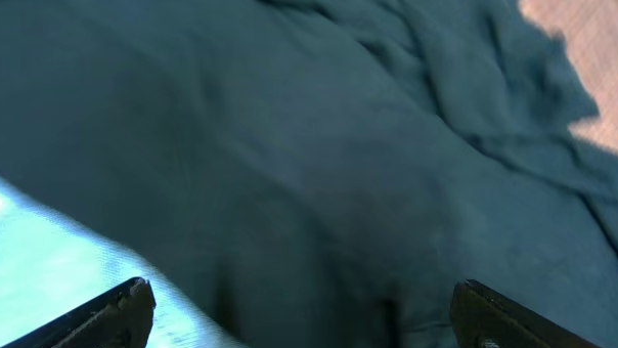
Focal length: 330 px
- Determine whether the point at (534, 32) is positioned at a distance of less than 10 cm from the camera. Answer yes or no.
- no
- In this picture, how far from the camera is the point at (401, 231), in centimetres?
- 16.6 cm
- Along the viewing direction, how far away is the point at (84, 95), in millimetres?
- 186 mm
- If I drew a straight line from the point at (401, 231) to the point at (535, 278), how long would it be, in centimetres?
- 7.1 cm
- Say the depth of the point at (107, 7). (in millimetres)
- 210 mm
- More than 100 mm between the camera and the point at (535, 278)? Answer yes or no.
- yes
